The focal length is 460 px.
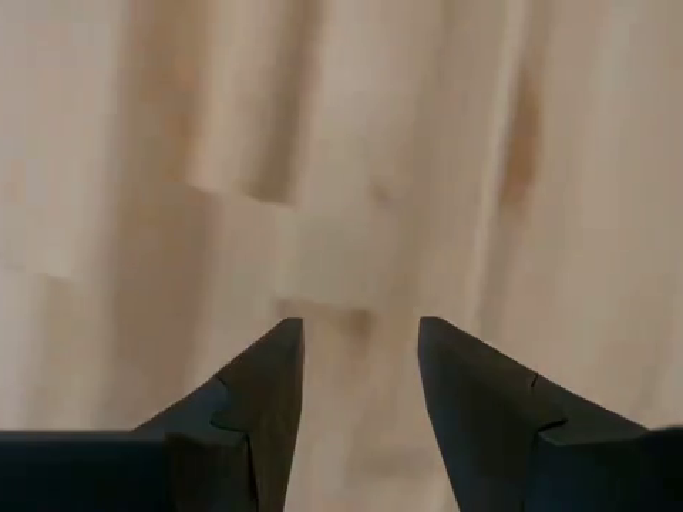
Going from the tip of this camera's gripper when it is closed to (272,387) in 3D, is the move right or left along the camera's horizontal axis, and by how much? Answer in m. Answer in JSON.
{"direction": "left", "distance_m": 0.017}

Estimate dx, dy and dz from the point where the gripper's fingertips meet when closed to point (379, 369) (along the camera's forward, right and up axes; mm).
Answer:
(96, 11, -30)

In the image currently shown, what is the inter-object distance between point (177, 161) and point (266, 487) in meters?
0.165

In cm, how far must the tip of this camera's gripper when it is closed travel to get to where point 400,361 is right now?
10.3

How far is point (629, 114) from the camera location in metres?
0.213

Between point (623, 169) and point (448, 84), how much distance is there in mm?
89

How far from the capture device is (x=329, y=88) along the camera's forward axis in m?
0.204

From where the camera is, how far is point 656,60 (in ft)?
0.700

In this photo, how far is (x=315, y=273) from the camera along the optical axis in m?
0.204

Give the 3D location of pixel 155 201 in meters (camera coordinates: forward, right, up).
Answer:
(0.199, -0.081, 0.024)

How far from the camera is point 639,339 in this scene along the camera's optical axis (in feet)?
0.702

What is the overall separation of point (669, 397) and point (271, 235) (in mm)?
197

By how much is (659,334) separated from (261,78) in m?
0.214

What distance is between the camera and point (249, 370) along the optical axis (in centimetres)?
7.5

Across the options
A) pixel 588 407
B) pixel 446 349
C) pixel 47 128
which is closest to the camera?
pixel 588 407

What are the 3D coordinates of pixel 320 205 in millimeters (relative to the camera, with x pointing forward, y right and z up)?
(204, -9, 22)

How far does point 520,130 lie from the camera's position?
210 millimetres

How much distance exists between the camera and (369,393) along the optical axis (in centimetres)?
20.6

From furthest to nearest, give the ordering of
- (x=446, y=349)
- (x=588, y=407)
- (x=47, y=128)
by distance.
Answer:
(x=47, y=128)
(x=446, y=349)
(x=588, y=407)

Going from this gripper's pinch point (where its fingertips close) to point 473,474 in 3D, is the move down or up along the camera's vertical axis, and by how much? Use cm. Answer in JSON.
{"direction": "down", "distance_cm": 1.7}

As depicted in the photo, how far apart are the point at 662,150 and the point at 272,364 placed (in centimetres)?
21.9

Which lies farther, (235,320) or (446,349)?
(235,320)

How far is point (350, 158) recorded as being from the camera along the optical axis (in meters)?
0.205

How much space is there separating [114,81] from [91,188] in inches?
1.88

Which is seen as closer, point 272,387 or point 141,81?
point 272,387

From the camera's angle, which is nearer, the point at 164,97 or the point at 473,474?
the point at 473,474

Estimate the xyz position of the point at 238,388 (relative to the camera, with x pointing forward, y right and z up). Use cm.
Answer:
(6.8, -1.6, -2.0)
